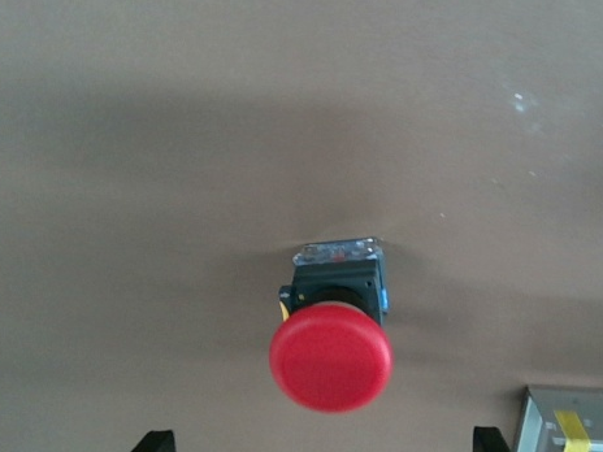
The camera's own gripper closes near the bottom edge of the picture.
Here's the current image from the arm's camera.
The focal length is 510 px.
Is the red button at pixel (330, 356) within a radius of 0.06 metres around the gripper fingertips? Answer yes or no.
Yes.
